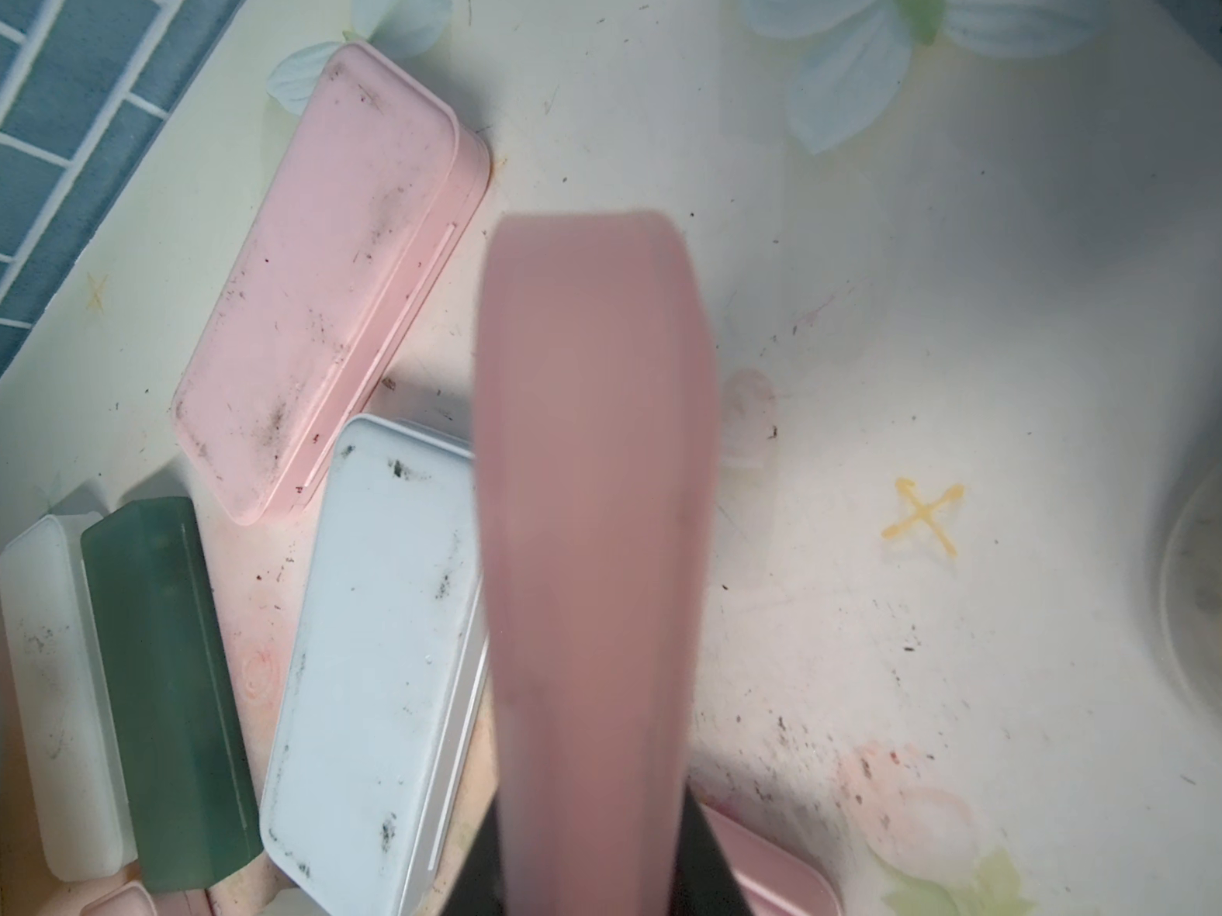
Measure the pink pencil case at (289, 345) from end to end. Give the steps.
Physical size ≈ 19.9 cm
Edges: (212, 491), (426, 90)
Size in the image = √((426 - 212)² + (491 - 90)²) = 455 px
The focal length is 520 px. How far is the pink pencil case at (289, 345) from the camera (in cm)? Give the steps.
Distance = focal length · physical size / size in the image = 520 · 19.9 / 455 = 22.7 cm
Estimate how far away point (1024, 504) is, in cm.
15.5
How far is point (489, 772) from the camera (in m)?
0.23
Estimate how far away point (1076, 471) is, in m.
0.15
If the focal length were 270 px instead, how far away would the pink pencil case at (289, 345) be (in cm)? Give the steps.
Distance = focal length · physical size / size in the image = 270 · 19.9 / 455 = 11.8 cm
